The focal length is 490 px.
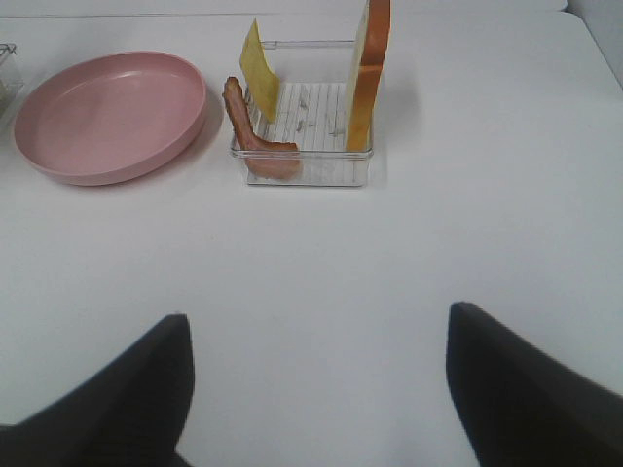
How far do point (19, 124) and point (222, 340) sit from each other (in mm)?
338

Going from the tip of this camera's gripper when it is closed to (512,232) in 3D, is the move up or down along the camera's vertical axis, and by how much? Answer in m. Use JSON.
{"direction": "up", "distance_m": 0.024}

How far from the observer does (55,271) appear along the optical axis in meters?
0.428

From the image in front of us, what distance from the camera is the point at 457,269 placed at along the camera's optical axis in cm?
40.6

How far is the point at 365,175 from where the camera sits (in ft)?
1.517

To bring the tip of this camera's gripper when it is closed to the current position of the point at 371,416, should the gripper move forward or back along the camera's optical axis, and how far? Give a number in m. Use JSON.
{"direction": "forward", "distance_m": 0.218}

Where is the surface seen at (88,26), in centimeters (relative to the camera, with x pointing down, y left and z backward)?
(-26.7, 31.6, -69.6)

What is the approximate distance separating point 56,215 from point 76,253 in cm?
5.6

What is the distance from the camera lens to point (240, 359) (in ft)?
1.200

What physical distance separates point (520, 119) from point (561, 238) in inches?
6.31

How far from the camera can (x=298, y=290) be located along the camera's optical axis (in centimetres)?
40.2

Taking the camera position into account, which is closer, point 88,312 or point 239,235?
point 88,312

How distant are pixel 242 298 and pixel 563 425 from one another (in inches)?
13.57

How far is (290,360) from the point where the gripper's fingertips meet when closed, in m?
0.257

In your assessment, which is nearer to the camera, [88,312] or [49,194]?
[88,312]

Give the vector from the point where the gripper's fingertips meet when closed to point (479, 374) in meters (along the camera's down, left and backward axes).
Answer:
(-0.006, -0.030, 0.015)

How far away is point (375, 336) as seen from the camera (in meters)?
0.372

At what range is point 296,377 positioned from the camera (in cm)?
35.5

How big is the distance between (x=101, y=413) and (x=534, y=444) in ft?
0.225

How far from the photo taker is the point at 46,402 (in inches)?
13.98

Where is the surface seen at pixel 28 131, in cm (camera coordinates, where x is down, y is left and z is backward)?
(-8.9, 30.0, -52.2)

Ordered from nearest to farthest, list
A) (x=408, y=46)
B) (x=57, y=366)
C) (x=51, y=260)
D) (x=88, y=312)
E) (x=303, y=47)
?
(x=57, y=366)
(x=88, y=312)
(x=51, y=260)
(x=303, y=47)
(x=408, y=46)

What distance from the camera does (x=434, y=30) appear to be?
0.643m

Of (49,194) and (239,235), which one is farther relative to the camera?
(49,194)

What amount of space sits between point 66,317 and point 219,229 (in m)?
0.143

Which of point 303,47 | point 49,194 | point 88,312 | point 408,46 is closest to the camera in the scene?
point 88,312

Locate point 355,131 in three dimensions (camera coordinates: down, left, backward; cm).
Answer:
(-8.0, -4.3, -46.5)
